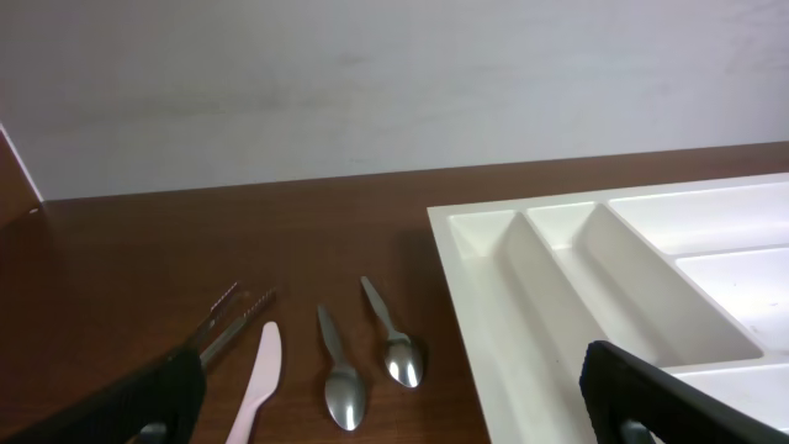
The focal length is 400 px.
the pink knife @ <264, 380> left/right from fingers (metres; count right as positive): -0.099
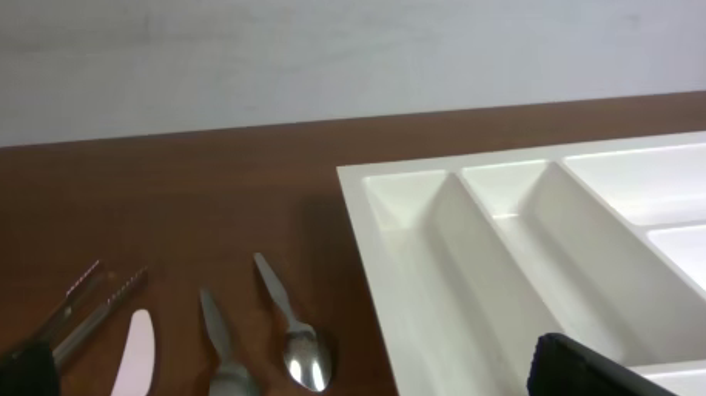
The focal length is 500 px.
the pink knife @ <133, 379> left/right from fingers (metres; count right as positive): -0.099
